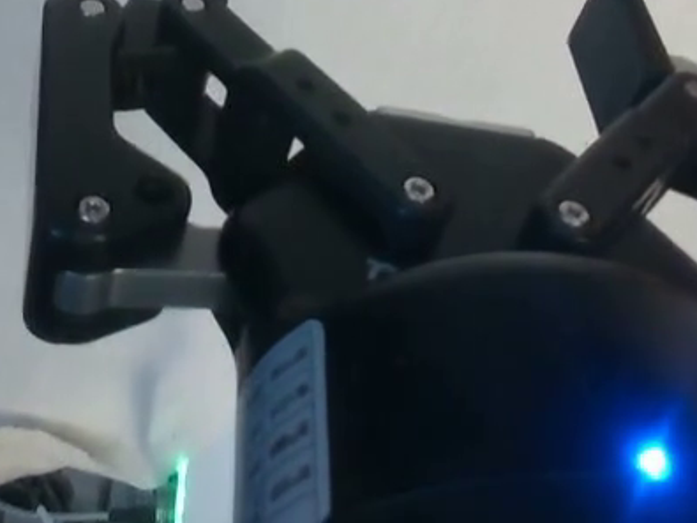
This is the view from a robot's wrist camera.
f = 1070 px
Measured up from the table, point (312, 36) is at 0.0 cm.
